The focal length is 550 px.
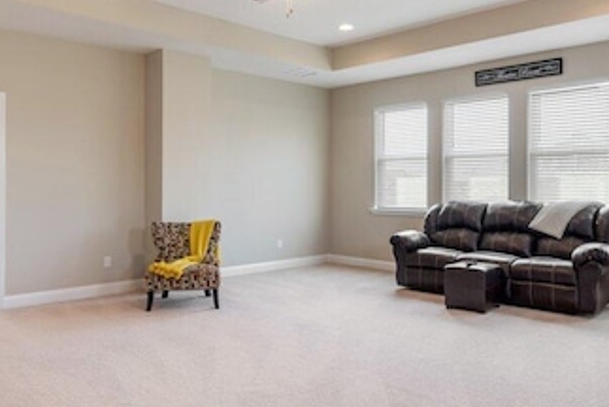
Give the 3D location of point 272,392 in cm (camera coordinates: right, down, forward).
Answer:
(-19, 112, 334)

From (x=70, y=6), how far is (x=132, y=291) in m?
3.16

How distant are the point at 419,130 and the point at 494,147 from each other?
1176 millimetres

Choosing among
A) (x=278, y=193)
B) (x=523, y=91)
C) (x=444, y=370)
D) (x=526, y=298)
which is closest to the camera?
(x=444, y=370)

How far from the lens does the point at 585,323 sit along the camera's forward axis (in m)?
4.88

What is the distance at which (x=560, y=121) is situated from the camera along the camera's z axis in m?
6.23

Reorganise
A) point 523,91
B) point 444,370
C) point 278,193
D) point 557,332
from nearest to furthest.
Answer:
point 444,370, point 557,332, point 523,91, point 278,193

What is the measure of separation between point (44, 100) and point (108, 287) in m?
2.14

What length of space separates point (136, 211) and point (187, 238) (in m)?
0.87

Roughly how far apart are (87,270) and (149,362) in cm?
264

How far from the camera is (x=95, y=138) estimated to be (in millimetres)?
6150

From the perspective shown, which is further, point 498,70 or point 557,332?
point 498,70

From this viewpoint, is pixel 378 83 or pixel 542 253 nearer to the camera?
pixel 542 253

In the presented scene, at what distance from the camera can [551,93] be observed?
20.7 ft

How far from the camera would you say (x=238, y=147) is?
749 cm

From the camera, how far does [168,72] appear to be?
6269mm

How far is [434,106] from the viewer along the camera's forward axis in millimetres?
7426

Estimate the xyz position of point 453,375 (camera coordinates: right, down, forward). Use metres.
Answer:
(0.96, 1.10, 3.59)

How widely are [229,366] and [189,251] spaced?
244 cm

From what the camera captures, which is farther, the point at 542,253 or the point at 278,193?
the point at 278,193

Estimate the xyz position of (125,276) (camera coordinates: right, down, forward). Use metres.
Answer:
(-2.06, 0.83, 6.46)

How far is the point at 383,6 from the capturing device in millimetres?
5615

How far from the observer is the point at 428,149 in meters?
7.50
